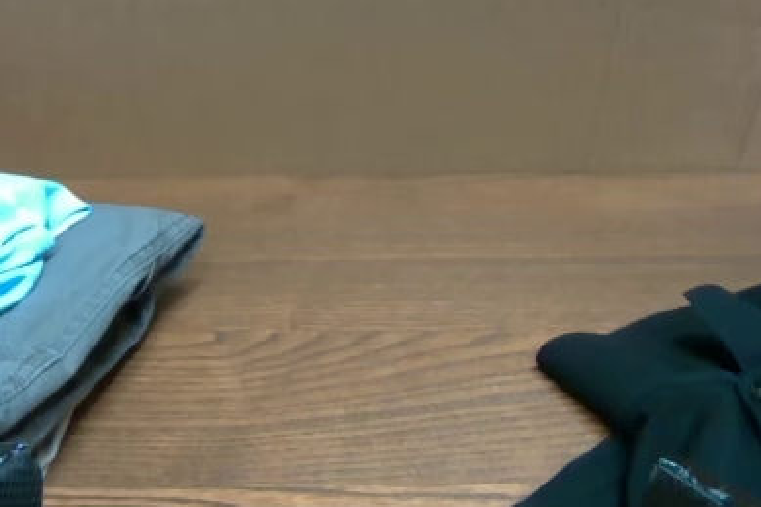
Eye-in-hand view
Turned upside down by a half turn, would the image show the grey garment at [16, 378] in its right half?
Answer: yes
Would a gripper starting at the left edge of the image have more or less risk of hitting the cloth at [746, 384] than one at the right edge?
Answer: less
